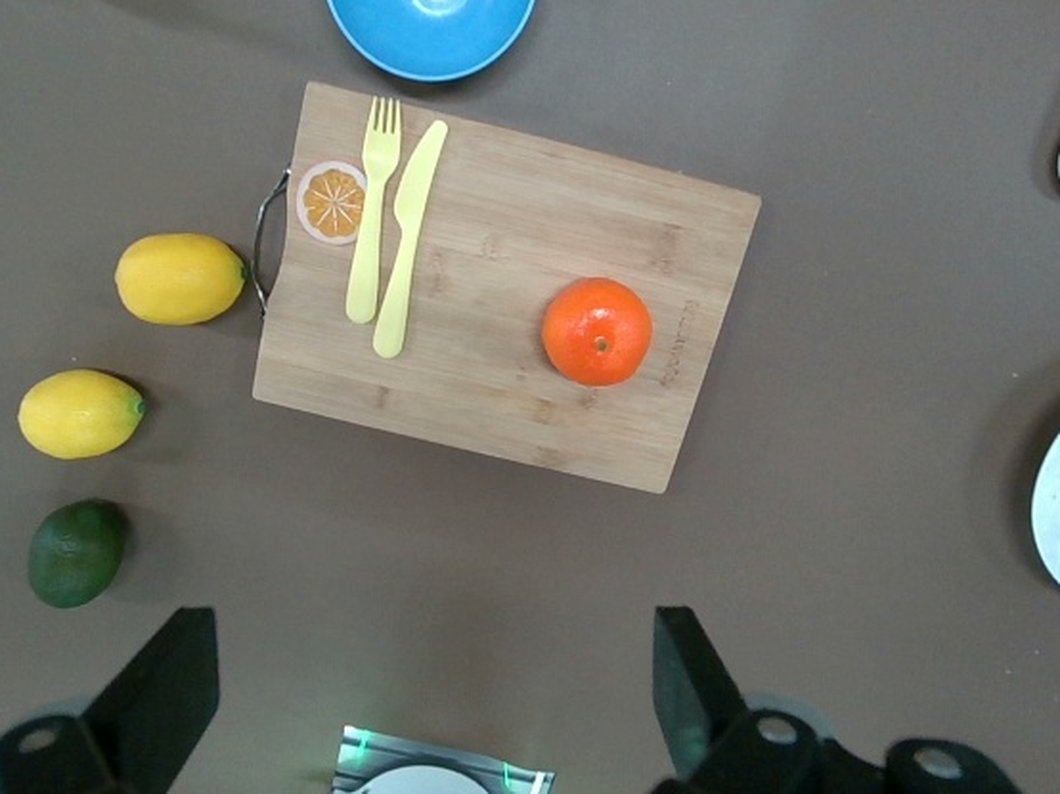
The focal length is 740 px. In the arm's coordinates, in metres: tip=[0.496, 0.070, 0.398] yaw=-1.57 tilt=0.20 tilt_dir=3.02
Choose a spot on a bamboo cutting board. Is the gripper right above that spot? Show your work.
Bamboo cutting board: at (530, 215)
Going straight down, the gripper lands at: (482, 276)
Offset right in the picture: about 0.036 m
Offset up in the picture: about 0.044 m
Picture right, in the arm's axes = (cos(yaw), sin(yaw)) = (cos(-1.57), sin(-1.57)) = (0.001, -1.000)
Picture up, in the arm's axes = (-sin(yaw), cos(yaw)) = (1.000, 0.001)
Move = offset right * picture right + offset up * picture up = 0.036 * (0.001, -1.000) + 0.044 * (1.000, 0.001) = (0.044, -0.036) m
New position = tip + move = (0.496, 0.070) + (0.044, -0.036) = (0.540, 0.034) m
Distance to move = sqrt(0.044^2 + (-0.036)^2) = 0.057 m
Lined up (within 0.02 m)? 0.057 >= 0.02, so no
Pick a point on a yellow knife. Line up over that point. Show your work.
Yellow knife: at (421, 171)
Going straight down, the gripper lands at: (482, 276)
Offset right in the picture: about -0.040 m
Offset up in the picture: about 0.076 m
Picture right, in the arm's axes = (cos(yaw), sin(yaw)) = (cos(-1.57), sin(-1.57)) = (0.001, -1.000)
Picture up, in the arm's axes = (-sin(yaw), cos(yaw)) = (1.000, 0.001)
Move = offset right * picture right + offset up * picture up = -0.040 * (0.001, -1.000) + 0.076 * (1.000, 0.001) = (0.076, 0.040) m
New position = tip + move = (0.496, 0.070) + (0.076, 0.040) = (0.572, 0.110) m
Distance to move = sqrt(0.076^2 + 0.040^2) = 0.086 m
Lined up before moving (within 0.02 m)? 0.086 >= 0.02, so no
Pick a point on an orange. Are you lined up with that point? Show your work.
Orange: at (596, 326)
Going straight down, the gripper lands at: (482, 276)
Offset right in the picture: about 0.076 m
Offset up in the picture: about -0.023 m
Picture right, in the arm's axes = (cos(yaw), sin(yaw)) = (cos(-1.57), sin(-1.57)) = (0.001, -1.000)
Picture up, in the arm's axes = (-sin(yaw), cos(yaw)) = (1.000, 0.001)
Move = offset right * picture right + offset up * picture up = 0.076 * (0.001, -1.000) + (-0.023) * (1.000, 0.001) = (-0.023, -0.076) m
New position = tip + move = (0.496, 0.070) + (-0.023, -0.076) = (0.473, -0.006) m
Distance to move = sqrt((-0.023)^2 + (-0.076)^2) = 0.079 m
Lined up (within 0.02 m)? 0.079 >= 0.02, so no
